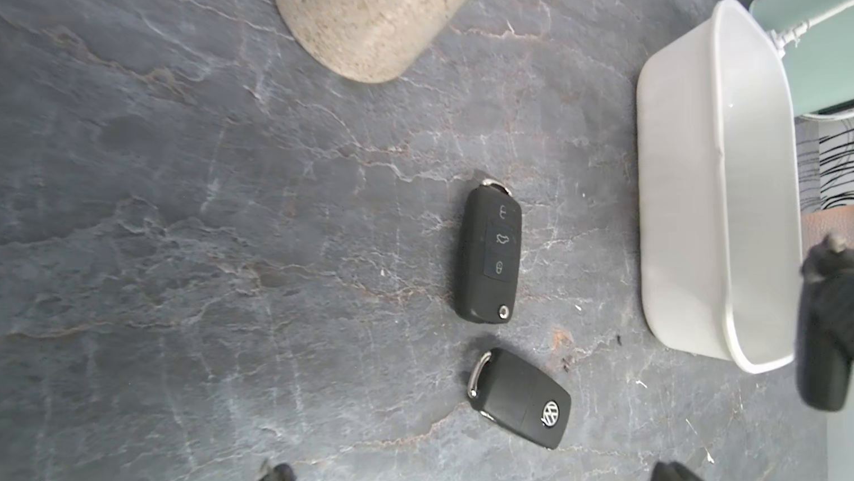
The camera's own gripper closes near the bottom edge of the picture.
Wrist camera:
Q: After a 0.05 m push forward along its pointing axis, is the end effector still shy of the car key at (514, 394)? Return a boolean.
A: True
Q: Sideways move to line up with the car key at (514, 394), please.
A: Right 0.8 in
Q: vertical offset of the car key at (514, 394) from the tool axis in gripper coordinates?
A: Down 2.0 in
